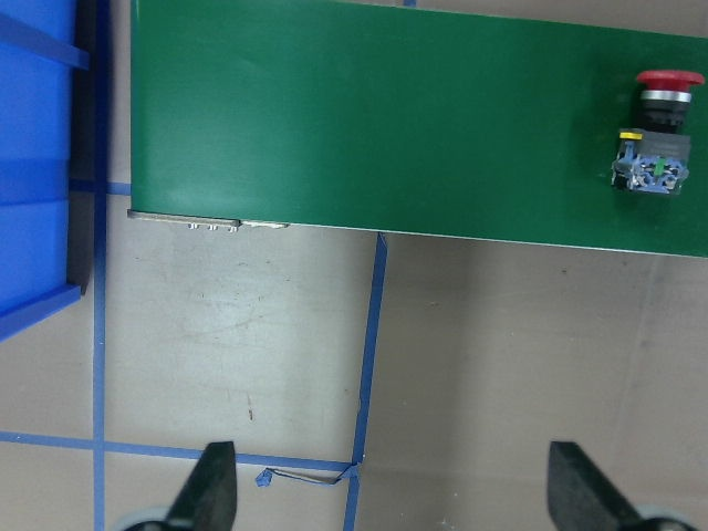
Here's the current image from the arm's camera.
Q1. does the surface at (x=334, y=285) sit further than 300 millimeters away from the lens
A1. Yes

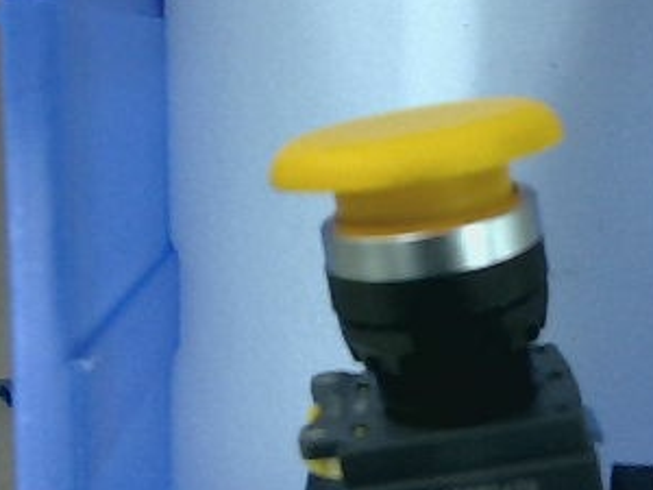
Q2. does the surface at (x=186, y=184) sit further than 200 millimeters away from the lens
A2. Yes

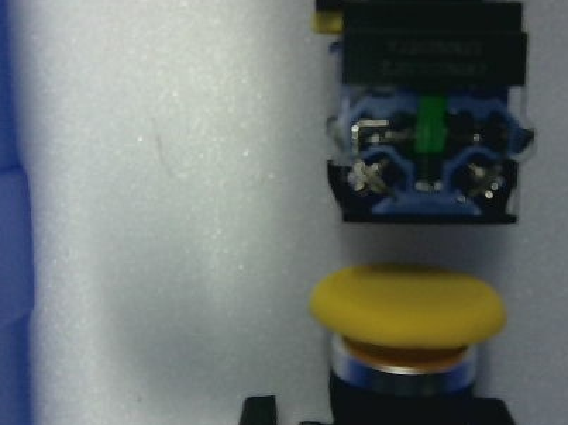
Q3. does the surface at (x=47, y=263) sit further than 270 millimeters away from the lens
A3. No

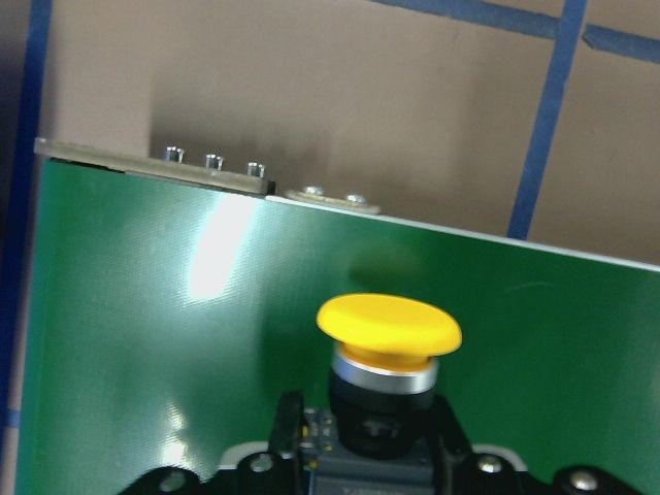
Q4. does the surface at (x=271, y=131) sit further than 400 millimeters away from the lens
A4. No

